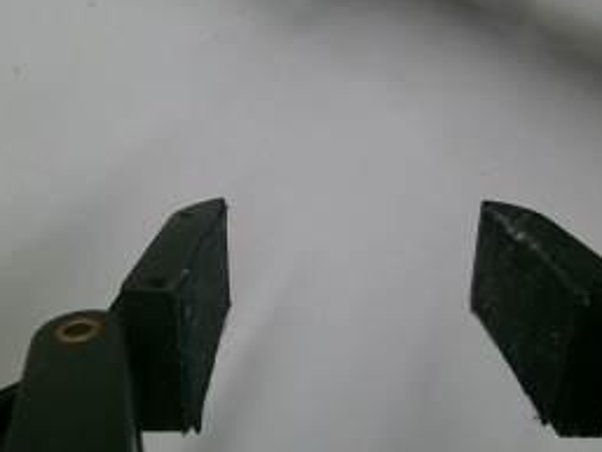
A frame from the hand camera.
Is the camera closer to the spot at pixel (x=354, y=254) than to the spot at pixel (x=174, y=378)? Yes or no?
No.
Is the camera more than 90 mm away from the spot at pixel (x=90, y=237)? Yes or no?
Yes.
Range to the spot at pixel (x=261, y=317) (millimeters)?
Its depth is about 177 mm.
Which one is closer to the lens, the spot at pixel (x=186, y=340) or the spot at pixel (x=204, y=172), in this image?
Pretty sure it's the spot at pixel (x=186, y=340).
